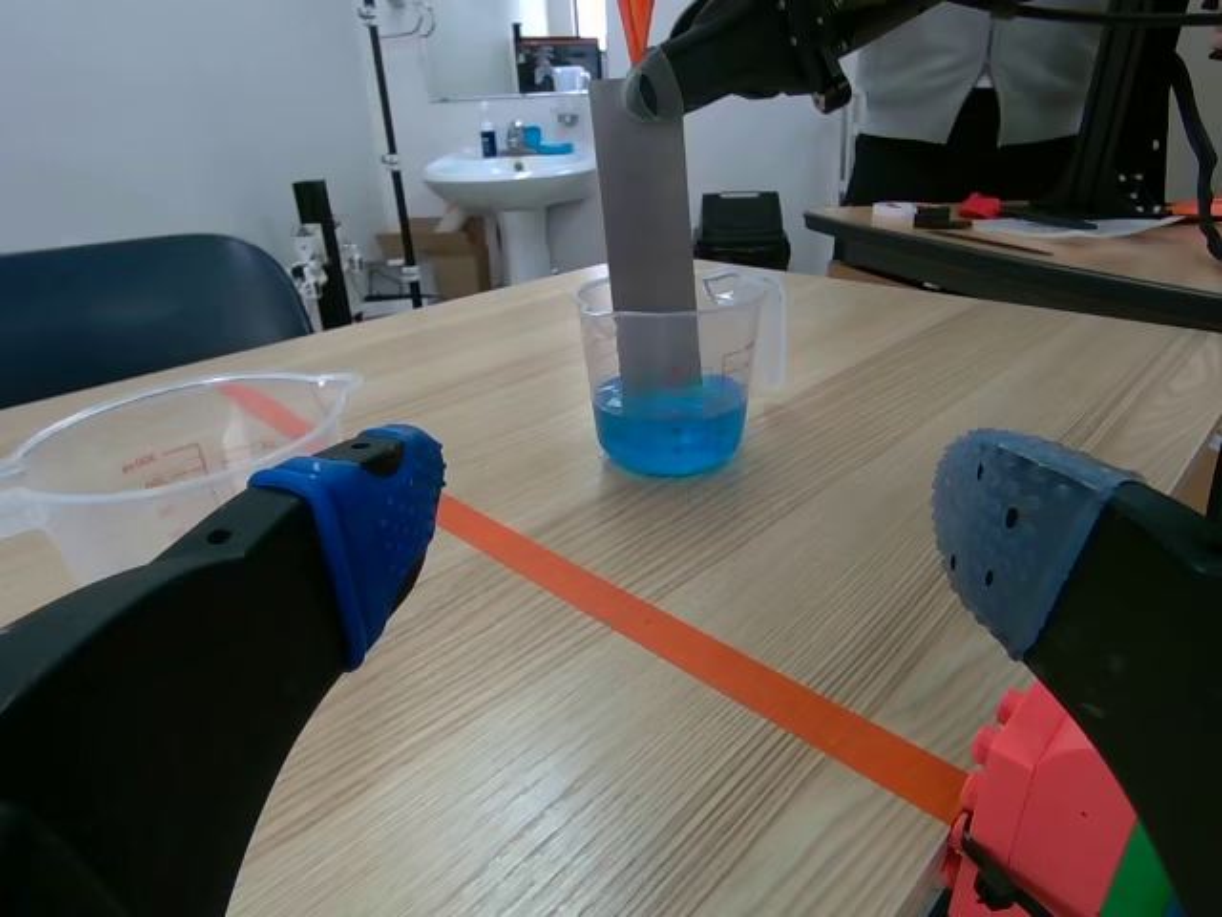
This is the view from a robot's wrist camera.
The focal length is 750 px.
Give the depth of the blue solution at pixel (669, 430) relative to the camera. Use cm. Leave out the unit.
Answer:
35.9
